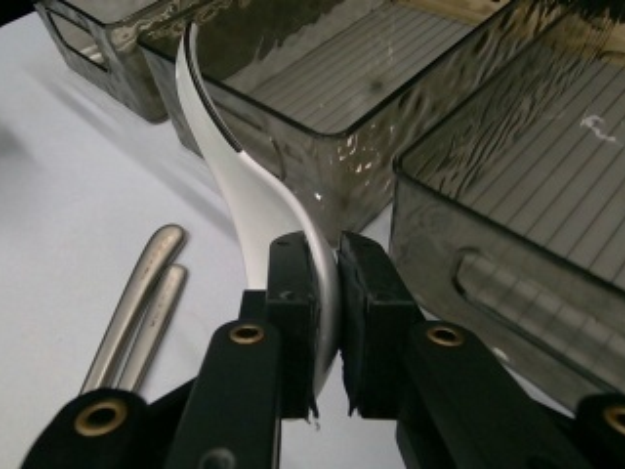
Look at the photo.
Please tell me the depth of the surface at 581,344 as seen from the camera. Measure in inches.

Close to 5.7 inches.

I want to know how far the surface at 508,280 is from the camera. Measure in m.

Somewhere near 0.150 metres.

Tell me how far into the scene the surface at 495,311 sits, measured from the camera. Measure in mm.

Maybe 167 millimetres.

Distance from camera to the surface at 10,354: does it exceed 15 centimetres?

yes

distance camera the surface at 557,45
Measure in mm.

Around 228 millimetres.

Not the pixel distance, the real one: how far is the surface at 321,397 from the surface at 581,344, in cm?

9.7 centimetres or so.

